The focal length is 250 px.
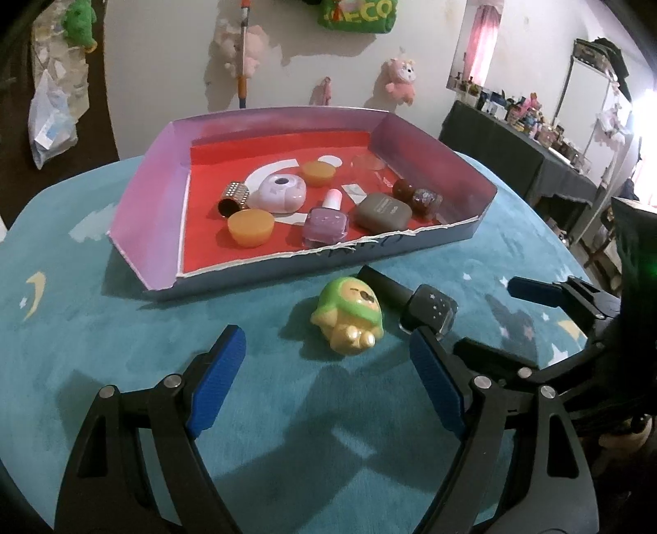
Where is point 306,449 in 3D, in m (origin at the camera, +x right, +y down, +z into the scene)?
(-0.011, 0.100, 0.109)

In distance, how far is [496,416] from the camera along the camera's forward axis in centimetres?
5.1

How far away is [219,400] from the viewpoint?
79mm

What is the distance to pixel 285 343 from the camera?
151 millimetres

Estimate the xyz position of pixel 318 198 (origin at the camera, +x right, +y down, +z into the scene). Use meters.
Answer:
(-0.008, -0.067, 0.259)

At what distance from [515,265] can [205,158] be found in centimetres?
39.5

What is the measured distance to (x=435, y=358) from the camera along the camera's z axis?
0.283ft

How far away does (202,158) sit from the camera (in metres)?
0.274

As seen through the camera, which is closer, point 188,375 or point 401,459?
point 188,375

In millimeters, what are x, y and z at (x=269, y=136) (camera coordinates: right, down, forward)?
(-73, -161, 292)

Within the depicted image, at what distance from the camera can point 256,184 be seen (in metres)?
0.262

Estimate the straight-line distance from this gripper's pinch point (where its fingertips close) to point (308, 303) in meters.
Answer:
0.044

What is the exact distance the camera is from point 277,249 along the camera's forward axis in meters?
0.197

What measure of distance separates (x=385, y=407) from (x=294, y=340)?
7.0 cm

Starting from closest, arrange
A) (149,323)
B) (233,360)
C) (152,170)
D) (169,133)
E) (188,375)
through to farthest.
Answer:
(188,375), (233,360), (149,323), (152,170), (169,133)

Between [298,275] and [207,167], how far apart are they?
201mm

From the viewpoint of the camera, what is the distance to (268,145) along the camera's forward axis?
0.298 m

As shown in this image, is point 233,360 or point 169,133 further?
point 169,133

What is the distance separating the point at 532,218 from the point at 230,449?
49.6 cm

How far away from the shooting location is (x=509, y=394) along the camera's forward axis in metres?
0.063

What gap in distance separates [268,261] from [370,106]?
4.153ft

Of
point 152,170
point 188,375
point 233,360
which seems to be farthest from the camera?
point 152,170

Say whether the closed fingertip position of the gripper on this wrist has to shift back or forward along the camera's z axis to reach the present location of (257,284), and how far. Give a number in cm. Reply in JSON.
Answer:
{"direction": "forward", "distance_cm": 4.6}

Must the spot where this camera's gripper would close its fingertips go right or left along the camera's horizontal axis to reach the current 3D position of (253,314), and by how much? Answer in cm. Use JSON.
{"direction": "left", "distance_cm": 4.8}

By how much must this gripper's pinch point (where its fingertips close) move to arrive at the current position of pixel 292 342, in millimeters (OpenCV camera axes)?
(-21, 15, 21)

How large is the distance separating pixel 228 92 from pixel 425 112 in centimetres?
103.5

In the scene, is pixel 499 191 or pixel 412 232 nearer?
pixel 412 232
